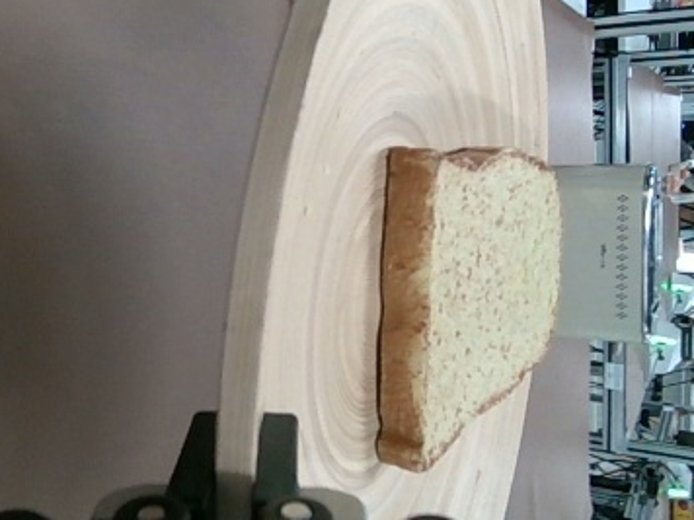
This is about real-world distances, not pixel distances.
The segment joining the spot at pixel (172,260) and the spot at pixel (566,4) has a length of one hundred nineteen centimetres.
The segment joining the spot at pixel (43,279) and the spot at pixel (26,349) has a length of three centimetres.
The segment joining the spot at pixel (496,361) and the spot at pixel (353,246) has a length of eleven centimetres.
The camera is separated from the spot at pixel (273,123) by fourteen centimetres.
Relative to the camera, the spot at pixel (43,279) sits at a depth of thirty-three centimetres.
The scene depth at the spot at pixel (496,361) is thirty-two centimetres.
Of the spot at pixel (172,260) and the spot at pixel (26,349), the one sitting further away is the spot at pixel (172,260).
